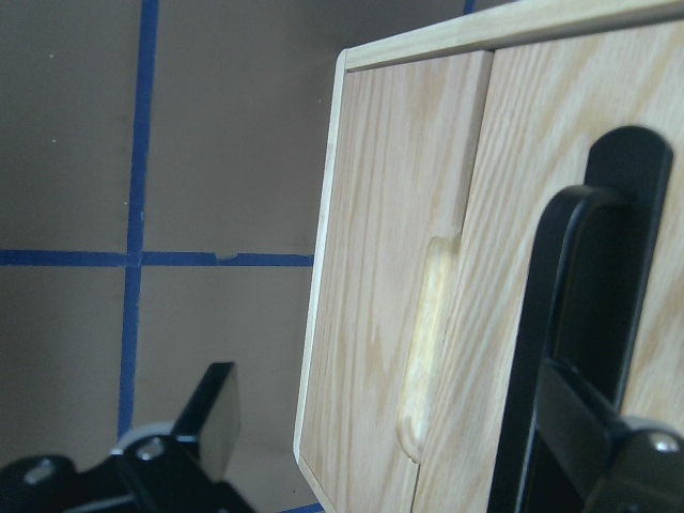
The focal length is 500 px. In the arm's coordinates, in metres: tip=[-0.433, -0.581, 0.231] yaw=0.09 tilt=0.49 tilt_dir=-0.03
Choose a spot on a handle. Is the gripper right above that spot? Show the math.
Handle: at (423, 366)
Where the gripper would land: (220, 236)
Gap right in the image ≈ 0.062 m
Gap up in the image ≈ -0.044 m
Image right, in the arm's axes = (cos(yaw), sin(yaw)) = (cos(0.09), sin(0.09)) = (0.996, 0.090)
Image up, in the arm's axes = (-sin(yaw), cos(yaw)) = (-0.090, 0.996)
Move = gap right · image right + gap up · image up = 0.062 · (0.996, 0.090) + (-0.044) · (-0.090, 0.996) = (0.066, -0.038) m
New position = tip + move = (-0.433, -0.581) + (0.066, -0.038) = (-0.367, -0.619) m
Distance to move = √(0.066² + (-0.038)²) = 0.076 m
Lined up (within 0.02 m)? 0.076 ≥ 0.02, so no
